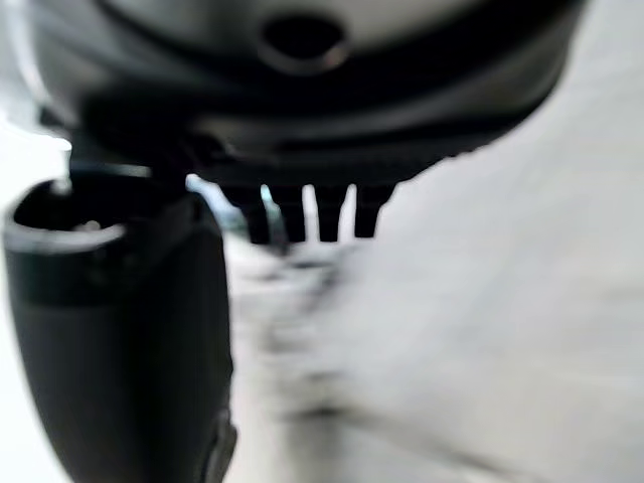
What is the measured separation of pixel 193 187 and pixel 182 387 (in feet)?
0.137

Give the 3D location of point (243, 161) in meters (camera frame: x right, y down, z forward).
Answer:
(-0.017, -0.020, 0.066)

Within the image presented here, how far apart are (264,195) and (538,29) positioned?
0.288ft

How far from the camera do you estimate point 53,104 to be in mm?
53

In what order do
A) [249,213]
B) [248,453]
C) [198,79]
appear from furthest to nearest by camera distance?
[248,453] → [249,213] → [198,79]

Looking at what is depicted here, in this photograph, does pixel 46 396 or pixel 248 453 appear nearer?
pixel 46 396

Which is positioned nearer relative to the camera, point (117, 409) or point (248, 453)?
point (117, 409)

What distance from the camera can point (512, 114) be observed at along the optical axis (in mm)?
61

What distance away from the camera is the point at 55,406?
0.050m

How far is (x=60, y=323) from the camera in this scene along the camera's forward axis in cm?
4.7

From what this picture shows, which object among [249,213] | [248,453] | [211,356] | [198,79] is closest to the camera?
[198,79]

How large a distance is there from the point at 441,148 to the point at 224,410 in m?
0.081

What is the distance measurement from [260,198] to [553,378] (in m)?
0.242

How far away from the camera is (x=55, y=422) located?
51mm

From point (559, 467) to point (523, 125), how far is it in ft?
0.913

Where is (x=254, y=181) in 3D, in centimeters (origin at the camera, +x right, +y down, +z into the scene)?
(-1.7, -1.8, 7.6)

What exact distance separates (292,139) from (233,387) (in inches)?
9.80

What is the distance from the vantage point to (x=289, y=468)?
0.225 m

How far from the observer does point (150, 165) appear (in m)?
0.061

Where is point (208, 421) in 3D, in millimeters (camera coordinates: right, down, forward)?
(-26, 39, 71)

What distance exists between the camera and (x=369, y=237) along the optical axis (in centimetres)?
13.6

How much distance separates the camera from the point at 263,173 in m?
0.072

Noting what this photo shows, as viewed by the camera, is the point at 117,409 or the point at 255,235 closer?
the point at 117,409
